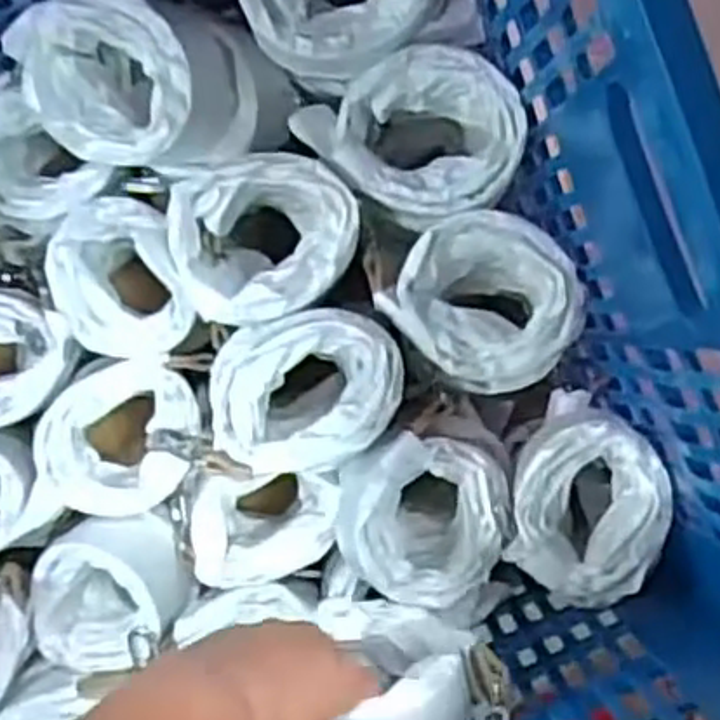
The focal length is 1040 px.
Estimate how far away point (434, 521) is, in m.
0.576
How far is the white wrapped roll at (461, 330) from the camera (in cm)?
60.0
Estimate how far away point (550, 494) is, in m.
0.578
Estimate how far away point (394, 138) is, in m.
0.567
